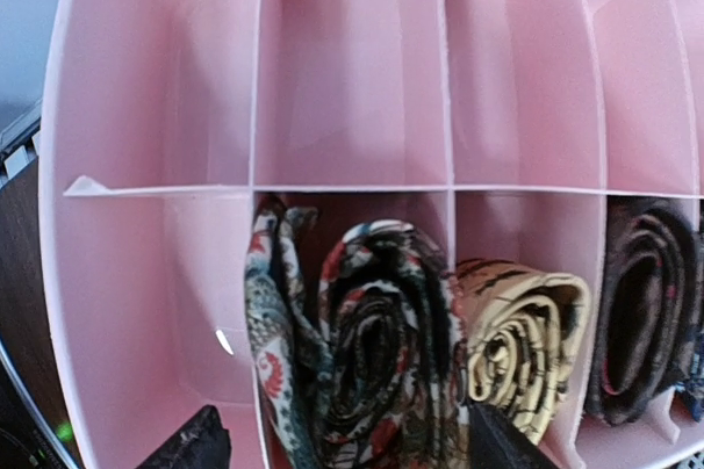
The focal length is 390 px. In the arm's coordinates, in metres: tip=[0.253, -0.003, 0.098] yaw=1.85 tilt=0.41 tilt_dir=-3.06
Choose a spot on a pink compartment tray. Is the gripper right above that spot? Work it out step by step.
Pink compartment tray: at (467, 87)
Going straight down, the gripper lands at: (338, 365)
Offset right in the image ≈ 0.066 m
Offset up in the image ≈ 0.117 m
Image right, in the arm's axes = (cos(yaw), sin(yaw)) = (cos(1.85), sin(1.85)) = (-0.276, 0.961)
Image up, in the arm's axes = (-sin(yaw), cos(yaw)) = (-0.961, -0.276)
Move = offset right · image right + offset up · image up = 0.066 · (-0.276, 0.961) + 0.117 · (-0.961, -0.276) = (-0.131, 0.031) m
Target = tip + move = (0.253, -0.003) + (-0.131, 0.031) = (0.122, 0.028) m
Distance to move = √((-0.131)² + 0.031²) = 0.135 m
Lined up (within 0.02 m)? 0.135 ≥ 0.02, so no
